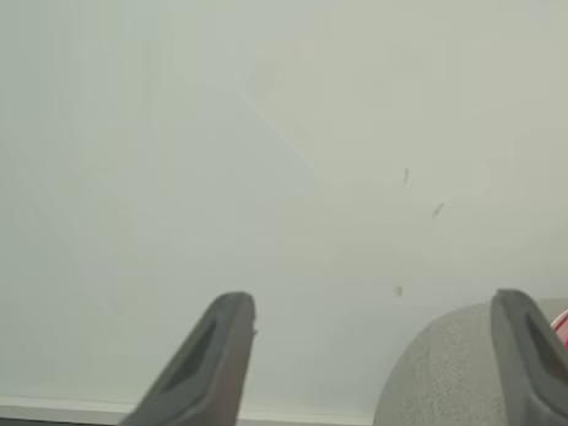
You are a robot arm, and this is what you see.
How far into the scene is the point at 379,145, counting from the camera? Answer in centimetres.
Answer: 55.6 cm.
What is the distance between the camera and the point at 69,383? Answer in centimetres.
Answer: 73.7 cm.
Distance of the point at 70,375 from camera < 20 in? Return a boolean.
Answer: False
